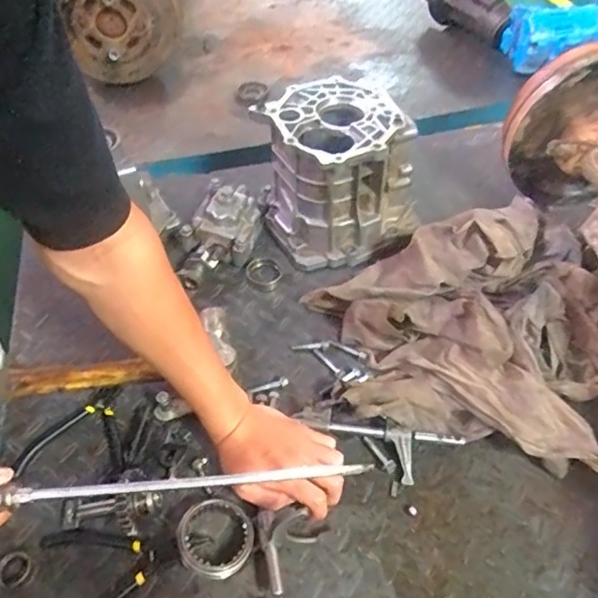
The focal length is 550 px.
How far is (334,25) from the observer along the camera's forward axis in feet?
4.254

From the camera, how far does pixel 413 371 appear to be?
65.5 cm

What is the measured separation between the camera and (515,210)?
76.5 cm

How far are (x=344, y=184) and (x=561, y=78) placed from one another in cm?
31.8

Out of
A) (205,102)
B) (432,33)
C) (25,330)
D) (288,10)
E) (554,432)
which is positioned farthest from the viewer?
(288,10)

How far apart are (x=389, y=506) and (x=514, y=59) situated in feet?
3.127

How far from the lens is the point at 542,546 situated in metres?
0.541

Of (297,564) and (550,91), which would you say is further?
(550,91)

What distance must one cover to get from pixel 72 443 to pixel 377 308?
37.9cm

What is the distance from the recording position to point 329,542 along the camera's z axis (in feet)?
1.773

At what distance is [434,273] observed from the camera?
2.232 feet

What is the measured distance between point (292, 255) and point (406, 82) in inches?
22.92

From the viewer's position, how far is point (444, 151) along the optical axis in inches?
37.91

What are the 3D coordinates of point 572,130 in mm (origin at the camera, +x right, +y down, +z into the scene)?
(359, -221, 721)

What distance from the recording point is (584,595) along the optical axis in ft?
1.682

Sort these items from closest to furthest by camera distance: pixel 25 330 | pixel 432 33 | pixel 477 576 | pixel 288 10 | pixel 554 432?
1. pixel 477 576
2. pixel 554 432
3. pixel 25 330
4. pixel 432 33
5. pixel 288 10

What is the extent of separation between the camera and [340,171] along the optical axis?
2.239 ft

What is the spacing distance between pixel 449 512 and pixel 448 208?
49.5 centimetres

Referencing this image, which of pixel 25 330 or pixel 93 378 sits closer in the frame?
pixel 93 378

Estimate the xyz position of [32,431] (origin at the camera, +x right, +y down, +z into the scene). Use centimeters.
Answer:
(-30.5, 15.1, 62.7)

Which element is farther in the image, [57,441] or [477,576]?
[57,441]

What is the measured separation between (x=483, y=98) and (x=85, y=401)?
0.921 m

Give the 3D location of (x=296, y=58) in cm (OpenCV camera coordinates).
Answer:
(-0.6, -53.8, 122.4)
